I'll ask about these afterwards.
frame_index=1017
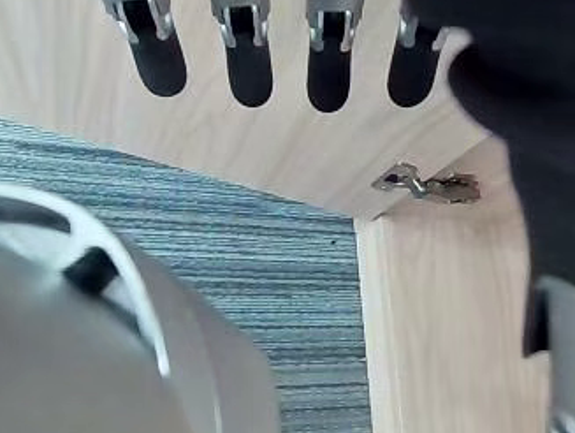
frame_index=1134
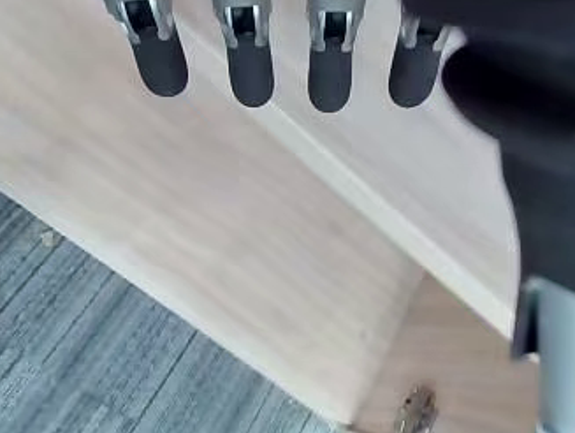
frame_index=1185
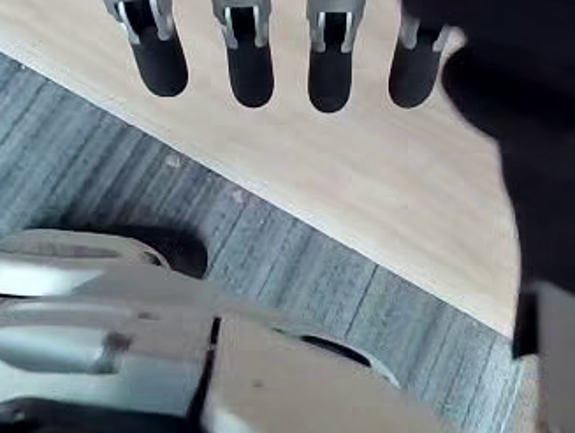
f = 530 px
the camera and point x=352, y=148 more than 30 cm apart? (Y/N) Y
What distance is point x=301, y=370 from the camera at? The camera is 8.5 cm from point x=301, y=370.
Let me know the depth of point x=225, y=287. Estimated at 63.2 cm.
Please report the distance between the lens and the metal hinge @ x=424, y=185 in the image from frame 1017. It's about 52.4 cm away.
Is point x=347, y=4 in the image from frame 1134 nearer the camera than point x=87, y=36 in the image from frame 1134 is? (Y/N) Y
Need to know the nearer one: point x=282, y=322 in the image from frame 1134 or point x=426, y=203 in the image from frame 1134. Point x=426, y=203 in the image from frame 1134 is closest.
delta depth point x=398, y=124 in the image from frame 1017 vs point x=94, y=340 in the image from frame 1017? Point x=398, y=124 in the image from frame 1017 sits 35.5 cm further back.
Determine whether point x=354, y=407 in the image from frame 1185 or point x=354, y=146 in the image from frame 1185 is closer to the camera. Point x=354, y=407 in the image from frame 1185 is closest.
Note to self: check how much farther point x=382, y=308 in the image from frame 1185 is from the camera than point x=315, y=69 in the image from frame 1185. Looks like 49.4 cm.
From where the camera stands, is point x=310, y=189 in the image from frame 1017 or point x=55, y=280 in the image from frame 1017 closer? It looks like point x=55, y=280 in the image from frame 1017 is nearer.
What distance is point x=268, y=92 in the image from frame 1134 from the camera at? That's 18.6 cm.
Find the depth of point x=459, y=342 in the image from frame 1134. The camera is 57.3 cm from point x=459, y=342 in the image from frame 1134.
